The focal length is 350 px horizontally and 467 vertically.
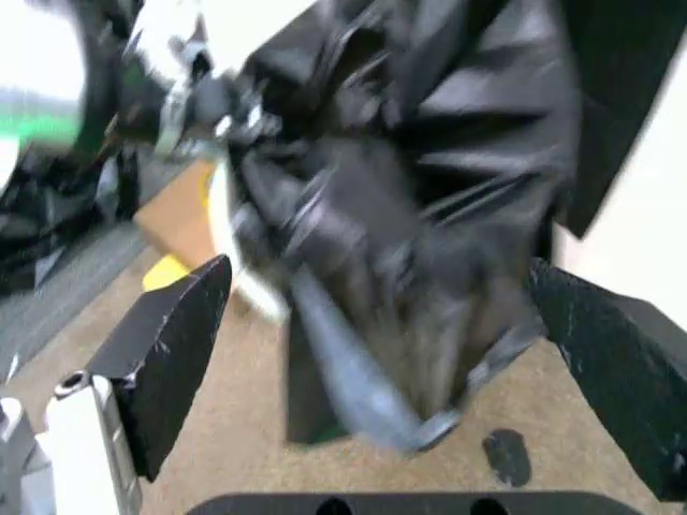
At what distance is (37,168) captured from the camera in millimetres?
652

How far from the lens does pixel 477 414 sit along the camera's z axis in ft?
1.739

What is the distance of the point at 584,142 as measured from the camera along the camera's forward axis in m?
0.383

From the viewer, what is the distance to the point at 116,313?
62.9cm

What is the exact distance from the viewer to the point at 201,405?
1.764 ft
